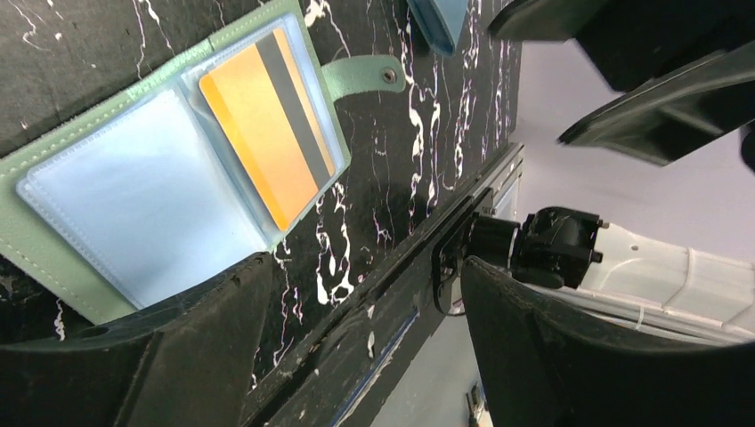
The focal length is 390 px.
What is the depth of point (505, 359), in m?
0.100
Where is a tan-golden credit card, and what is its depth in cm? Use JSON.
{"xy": [253, 89], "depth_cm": 17.1}
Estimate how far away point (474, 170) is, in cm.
49.9
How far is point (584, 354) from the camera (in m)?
0.064
